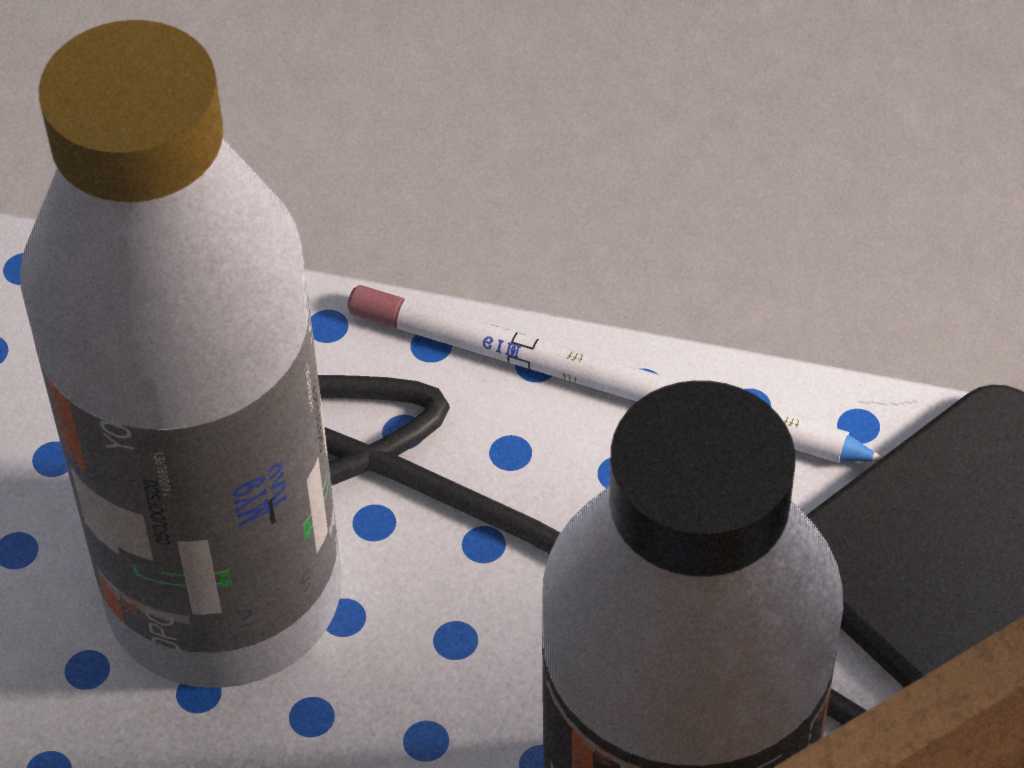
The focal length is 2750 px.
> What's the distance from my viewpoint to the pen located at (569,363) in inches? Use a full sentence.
The range from the camera to the pen located at (569,363) is 24.5 inches.
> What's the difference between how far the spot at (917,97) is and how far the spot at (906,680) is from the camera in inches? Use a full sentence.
The distance from the camera to the spot at (917,97) exceeds that to the spot at (906,680) by 44.9 inches.
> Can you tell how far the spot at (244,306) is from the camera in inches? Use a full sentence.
The range from the camera to the spot at (244,306) is 19.3 inches.
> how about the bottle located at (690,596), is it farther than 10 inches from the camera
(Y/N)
Y.
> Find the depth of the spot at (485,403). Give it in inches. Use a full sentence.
Relative to the camera, the spot at (485,403) sits at a depth of 24.6 inches.
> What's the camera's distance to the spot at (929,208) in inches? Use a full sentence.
The distance between the lens and the spot at (929,208) is 65.5 inches.
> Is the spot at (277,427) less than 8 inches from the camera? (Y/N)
N.
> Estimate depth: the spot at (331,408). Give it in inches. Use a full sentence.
From the look of it, the spot at (331,408) is 24.5 inches from the camera.
